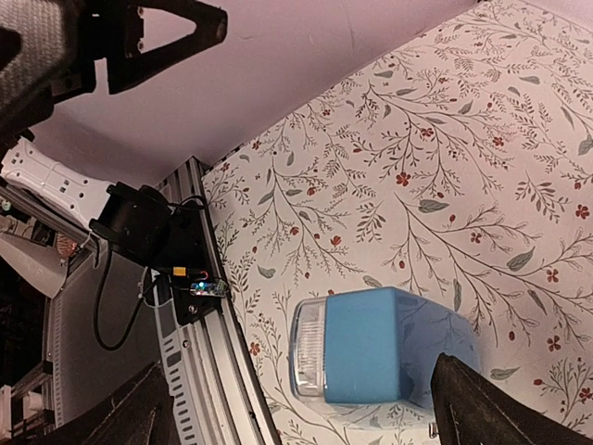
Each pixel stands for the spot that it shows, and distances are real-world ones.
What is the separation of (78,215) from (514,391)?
476mm

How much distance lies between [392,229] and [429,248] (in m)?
0.047

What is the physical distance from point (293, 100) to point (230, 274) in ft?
1.157

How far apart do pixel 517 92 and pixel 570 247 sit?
223mm

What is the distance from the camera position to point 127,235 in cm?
31.7

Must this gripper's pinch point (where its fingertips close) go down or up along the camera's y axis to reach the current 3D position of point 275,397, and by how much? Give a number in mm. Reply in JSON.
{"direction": "down", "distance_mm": 128}

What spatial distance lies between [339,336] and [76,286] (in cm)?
70.5

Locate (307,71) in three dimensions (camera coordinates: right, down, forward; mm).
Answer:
(17, -271, 534)

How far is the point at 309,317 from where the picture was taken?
0.104 meters

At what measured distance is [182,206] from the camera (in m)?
0.480

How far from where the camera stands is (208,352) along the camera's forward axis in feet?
1.142

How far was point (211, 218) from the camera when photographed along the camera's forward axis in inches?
18.15

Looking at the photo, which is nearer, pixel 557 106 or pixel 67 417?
pixel 557 106

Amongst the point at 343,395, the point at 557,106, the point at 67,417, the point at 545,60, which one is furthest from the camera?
the point at 67,417

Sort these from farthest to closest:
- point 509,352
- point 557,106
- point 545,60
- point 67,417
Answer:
point 67,417, point 545,60, point 557,106, point 509,352

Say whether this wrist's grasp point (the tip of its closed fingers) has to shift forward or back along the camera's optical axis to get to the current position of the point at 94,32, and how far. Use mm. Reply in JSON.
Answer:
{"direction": "forward", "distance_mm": 32}

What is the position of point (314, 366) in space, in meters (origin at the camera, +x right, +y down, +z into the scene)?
(0.005, 0.047, 0.093)

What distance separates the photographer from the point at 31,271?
552 millimetres

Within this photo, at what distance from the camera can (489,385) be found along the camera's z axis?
6.8 centimetres

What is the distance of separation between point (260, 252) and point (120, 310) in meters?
0.284

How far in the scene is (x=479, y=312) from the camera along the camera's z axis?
0.243m

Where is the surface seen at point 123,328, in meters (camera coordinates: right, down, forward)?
(-0.281, 0.175, 0.437)

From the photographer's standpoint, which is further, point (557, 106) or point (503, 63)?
point (503, 63)

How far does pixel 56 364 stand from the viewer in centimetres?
48.9

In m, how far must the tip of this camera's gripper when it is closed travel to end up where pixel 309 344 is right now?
0.013

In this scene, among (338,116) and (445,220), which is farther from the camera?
(338,116)

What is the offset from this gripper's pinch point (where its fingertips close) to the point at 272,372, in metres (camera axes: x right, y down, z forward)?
(-0.027, 0.106, 0.210)
